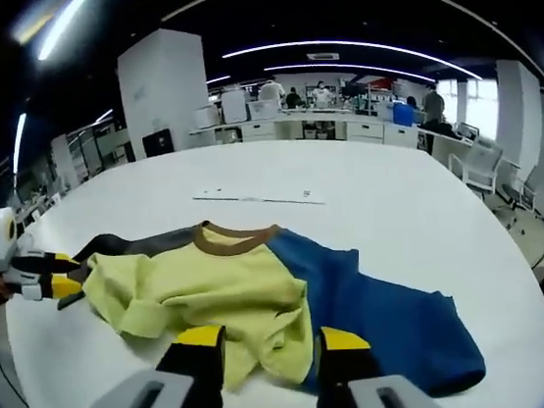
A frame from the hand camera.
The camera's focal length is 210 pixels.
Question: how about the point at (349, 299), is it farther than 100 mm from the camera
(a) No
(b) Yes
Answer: (b) Yes

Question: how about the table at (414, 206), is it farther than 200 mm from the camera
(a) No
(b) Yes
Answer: (b) Yes

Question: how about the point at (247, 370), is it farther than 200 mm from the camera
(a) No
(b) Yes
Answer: (a) No

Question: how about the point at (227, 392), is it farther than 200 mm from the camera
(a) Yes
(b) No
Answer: (b) No

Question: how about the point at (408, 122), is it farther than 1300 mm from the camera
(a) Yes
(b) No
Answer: (a) Yes

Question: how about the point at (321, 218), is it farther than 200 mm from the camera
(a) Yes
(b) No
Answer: (a) Yes

